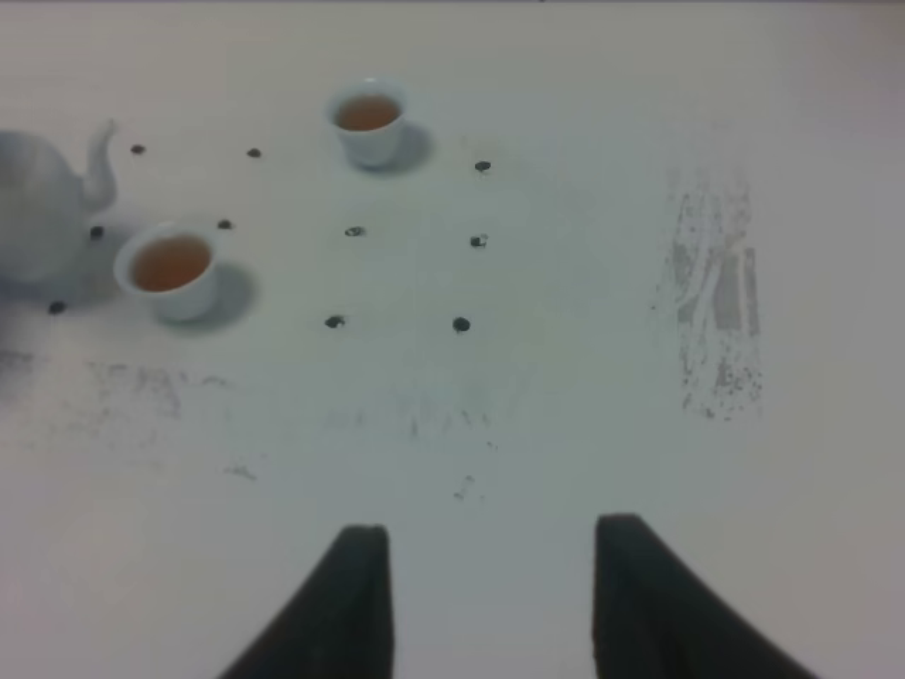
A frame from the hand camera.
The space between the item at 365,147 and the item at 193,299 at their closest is 11.0cm.
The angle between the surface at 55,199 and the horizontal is 81°.
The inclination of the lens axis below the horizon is 50°.
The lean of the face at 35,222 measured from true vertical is 14°.
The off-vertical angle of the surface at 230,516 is 90°.
